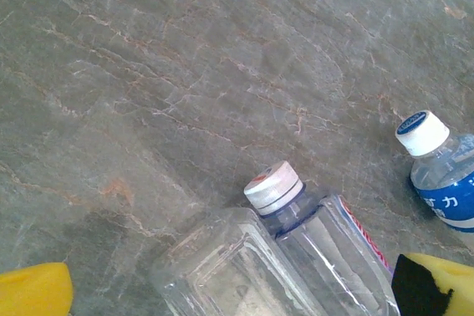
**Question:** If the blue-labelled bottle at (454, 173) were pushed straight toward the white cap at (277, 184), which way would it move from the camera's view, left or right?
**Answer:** Left.

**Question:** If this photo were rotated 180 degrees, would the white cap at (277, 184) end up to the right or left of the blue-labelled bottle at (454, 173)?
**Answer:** Right.

